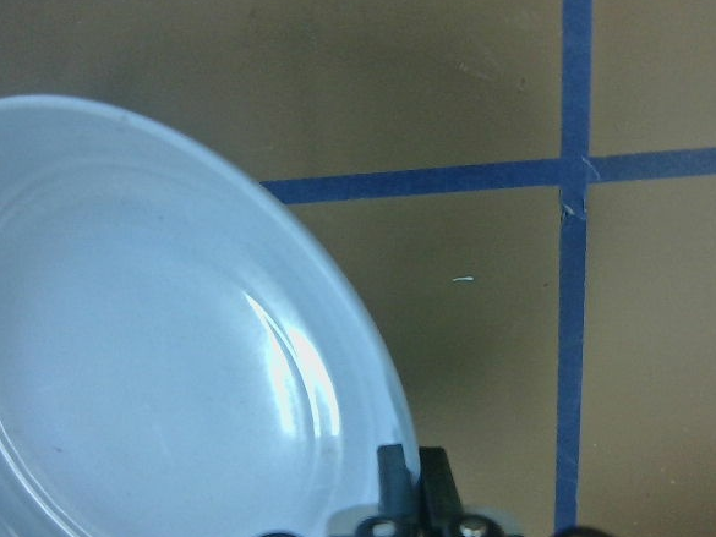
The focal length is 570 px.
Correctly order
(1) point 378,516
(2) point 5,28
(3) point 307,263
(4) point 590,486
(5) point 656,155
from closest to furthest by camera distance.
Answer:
(1) point 378,516, (3) point 307,263, (5) point 656,155, (2) point 5,28, (4) point 590,486

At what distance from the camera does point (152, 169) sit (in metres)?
0.17

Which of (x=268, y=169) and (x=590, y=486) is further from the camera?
(x=590, y=486)

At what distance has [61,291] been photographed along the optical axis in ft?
0.60

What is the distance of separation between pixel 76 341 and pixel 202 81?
107 millimetres

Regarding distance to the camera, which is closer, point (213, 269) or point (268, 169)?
point (213, 269)

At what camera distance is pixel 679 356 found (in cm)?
22.8

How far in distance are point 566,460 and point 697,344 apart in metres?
0.07

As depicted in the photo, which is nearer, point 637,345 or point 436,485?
point 436,485

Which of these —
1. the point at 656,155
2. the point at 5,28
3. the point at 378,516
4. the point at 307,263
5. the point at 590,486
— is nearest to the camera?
the point at 378,516

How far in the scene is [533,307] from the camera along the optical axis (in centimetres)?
23.1

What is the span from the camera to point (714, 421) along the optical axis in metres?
0.23

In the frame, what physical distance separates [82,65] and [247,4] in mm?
72

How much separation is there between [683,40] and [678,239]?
0.232 feet

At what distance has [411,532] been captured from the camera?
113 millimetres

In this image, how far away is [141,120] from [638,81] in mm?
165

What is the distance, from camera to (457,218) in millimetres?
223

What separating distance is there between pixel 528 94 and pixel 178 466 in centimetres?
17.7

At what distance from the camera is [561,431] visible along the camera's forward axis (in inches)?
9.71

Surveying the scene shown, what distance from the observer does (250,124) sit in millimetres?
224

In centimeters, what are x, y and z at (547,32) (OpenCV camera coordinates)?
(6.6, -8.2, 19.8)

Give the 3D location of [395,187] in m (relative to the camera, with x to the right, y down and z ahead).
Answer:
(0.015, -0.032, 0.223)

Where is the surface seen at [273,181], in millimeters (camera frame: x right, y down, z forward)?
(-34, -35, 229)
